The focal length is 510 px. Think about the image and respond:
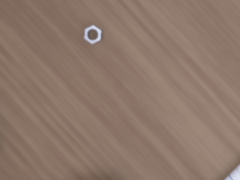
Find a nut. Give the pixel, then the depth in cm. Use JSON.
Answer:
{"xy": [89, 37], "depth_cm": 31.4}

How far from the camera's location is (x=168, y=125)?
31.2 cm

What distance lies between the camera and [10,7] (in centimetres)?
32.7

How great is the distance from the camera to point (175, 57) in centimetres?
30.6

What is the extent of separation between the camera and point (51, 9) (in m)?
0.321

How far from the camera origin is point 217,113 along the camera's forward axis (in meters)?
0.304
